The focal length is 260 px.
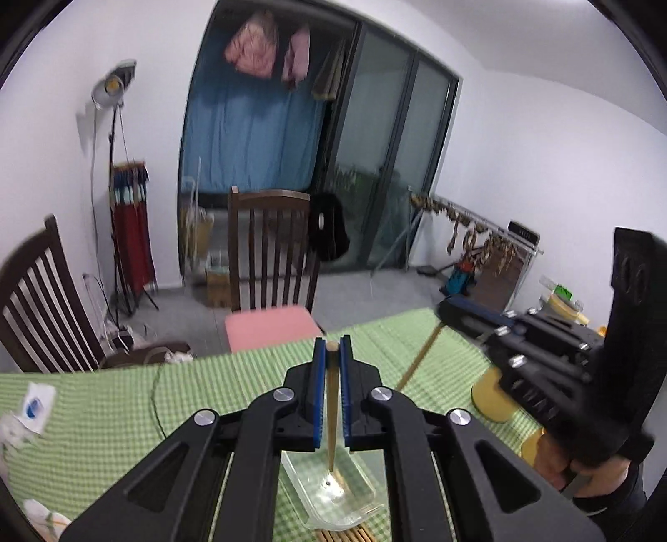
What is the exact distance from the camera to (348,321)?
189.5cm

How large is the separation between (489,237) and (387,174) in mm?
1063

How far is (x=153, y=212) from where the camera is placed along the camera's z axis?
1250 millimetres

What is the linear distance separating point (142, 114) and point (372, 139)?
1733 millimetres

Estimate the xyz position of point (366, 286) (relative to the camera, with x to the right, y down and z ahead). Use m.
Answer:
(0.334, 0.052, 2.389)

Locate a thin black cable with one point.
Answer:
[159,422]

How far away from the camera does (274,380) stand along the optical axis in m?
0.47

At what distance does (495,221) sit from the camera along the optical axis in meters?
2.15

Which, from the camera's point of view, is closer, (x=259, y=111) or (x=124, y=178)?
(x=124, y=178)

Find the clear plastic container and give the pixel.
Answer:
(359,496)

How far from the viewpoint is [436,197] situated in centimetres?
211.9

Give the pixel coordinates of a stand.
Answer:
[112,84]

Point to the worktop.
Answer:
(104, 421)

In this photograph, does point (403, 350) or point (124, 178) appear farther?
point (124, 178)

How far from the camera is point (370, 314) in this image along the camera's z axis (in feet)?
6.67

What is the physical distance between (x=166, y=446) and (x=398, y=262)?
2.90m

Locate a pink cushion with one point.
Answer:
(270, 325)

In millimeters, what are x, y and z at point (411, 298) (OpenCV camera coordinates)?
(778, 170, 2384)

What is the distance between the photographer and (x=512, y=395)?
0.10 m

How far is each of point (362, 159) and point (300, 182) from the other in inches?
41.93

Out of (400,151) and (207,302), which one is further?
(400,151)

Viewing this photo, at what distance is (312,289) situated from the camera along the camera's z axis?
1.15m

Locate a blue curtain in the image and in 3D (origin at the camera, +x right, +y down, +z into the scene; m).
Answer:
[249, 146], at (-0.898, -1.490, 2.460)
